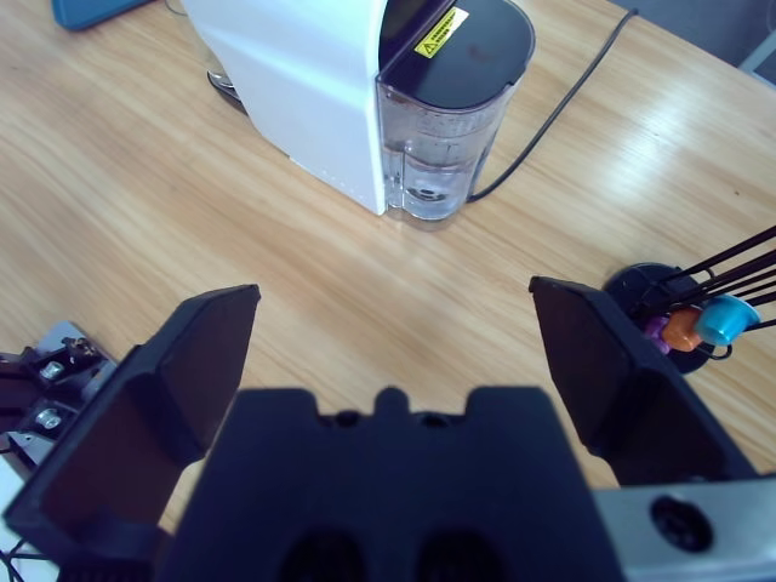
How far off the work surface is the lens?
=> 34.4 cm
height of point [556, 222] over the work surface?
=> 0.0 cm
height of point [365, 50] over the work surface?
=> 18.1 cm
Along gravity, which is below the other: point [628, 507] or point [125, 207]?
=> Point [125, 207]
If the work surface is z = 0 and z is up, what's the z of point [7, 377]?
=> 6.7 cm
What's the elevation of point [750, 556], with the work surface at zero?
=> 29.5 cm
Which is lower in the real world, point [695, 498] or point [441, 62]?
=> Point [441, 62]
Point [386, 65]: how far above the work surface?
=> 16.9 cm
